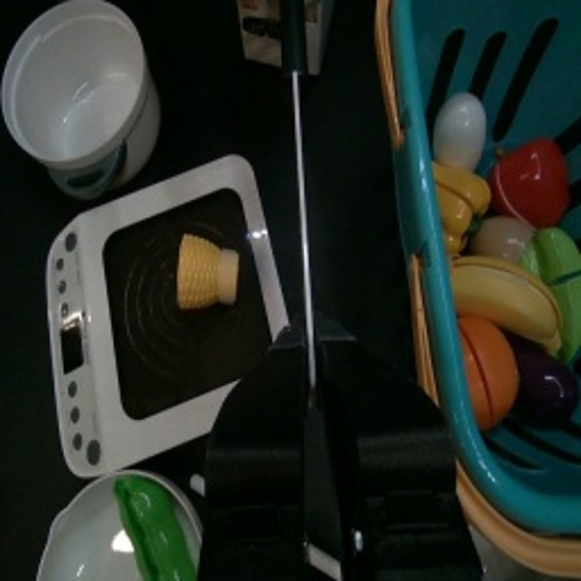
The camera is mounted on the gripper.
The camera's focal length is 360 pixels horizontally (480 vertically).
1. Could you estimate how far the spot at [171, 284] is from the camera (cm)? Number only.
30.2
